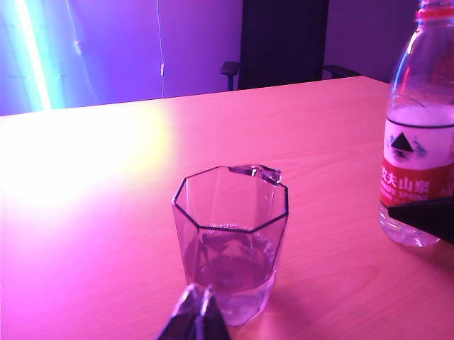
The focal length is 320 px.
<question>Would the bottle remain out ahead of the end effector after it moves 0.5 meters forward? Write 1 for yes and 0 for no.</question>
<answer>0</answer>
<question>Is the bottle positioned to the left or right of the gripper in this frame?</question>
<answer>right</answer>
